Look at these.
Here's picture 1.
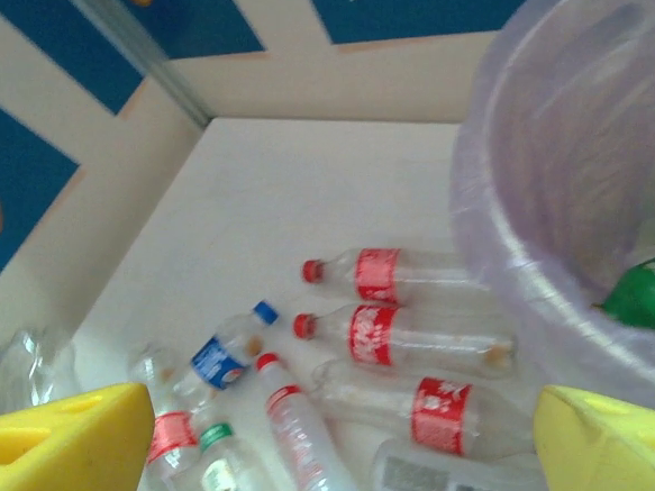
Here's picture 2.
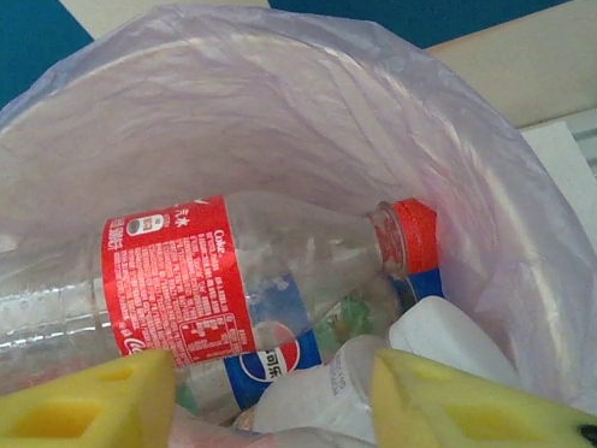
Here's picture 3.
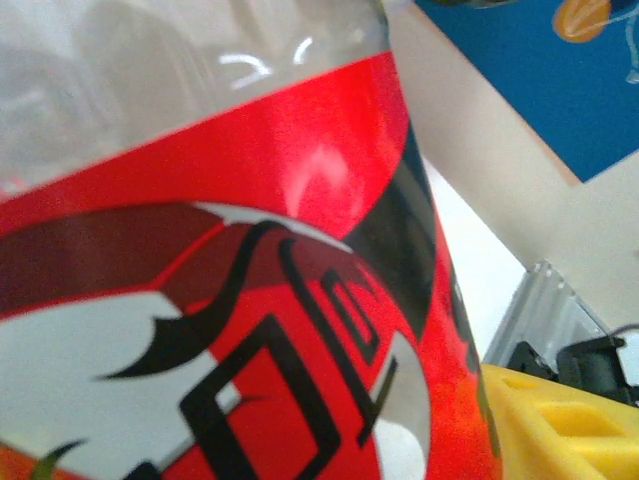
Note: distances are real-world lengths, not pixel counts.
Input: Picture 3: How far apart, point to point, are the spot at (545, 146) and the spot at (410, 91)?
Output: roughly 9.4 inches
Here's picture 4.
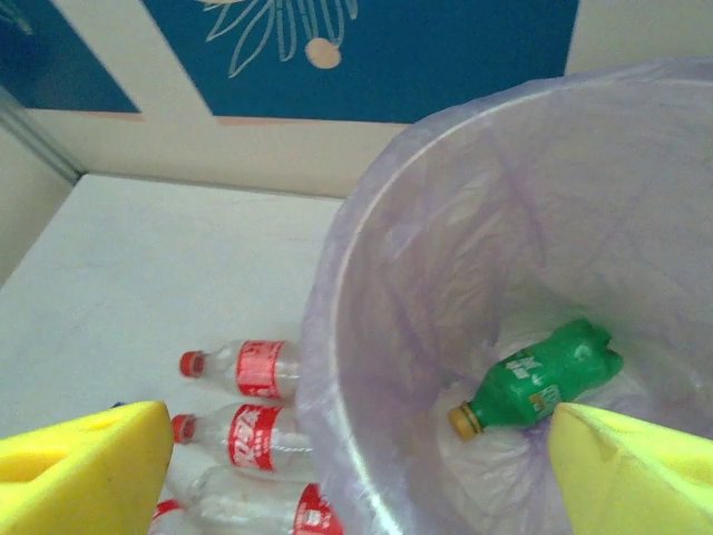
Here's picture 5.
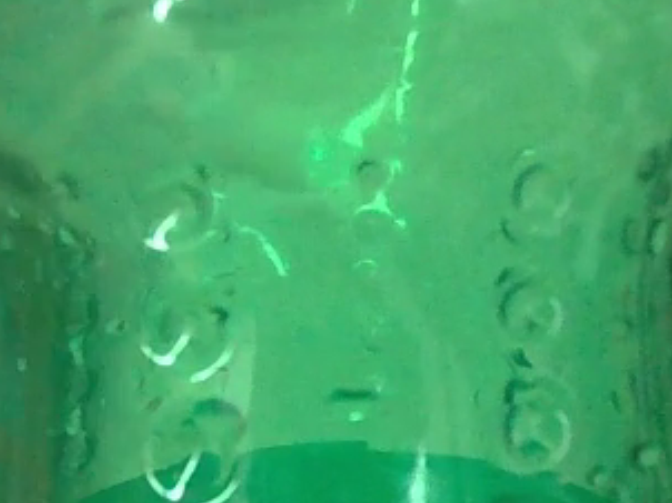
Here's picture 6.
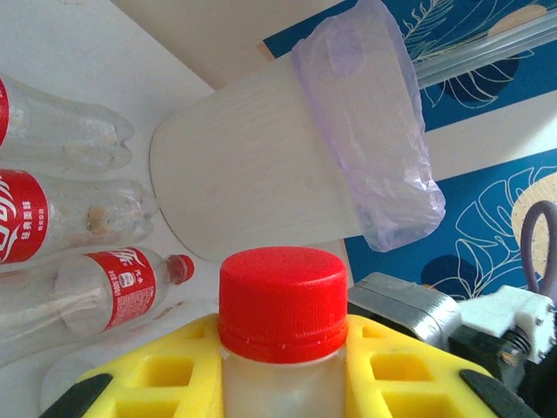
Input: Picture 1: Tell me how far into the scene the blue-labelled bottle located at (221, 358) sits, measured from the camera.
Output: Depth: 20.5 inches.
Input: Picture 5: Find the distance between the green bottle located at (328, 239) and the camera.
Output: 2.1 inches.
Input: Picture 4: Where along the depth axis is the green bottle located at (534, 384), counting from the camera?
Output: Somewhere near 14.7 inches.
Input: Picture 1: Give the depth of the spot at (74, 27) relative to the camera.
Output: Depth: 28.4 inches.
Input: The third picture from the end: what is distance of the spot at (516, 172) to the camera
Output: I'd say 10.3 inches.
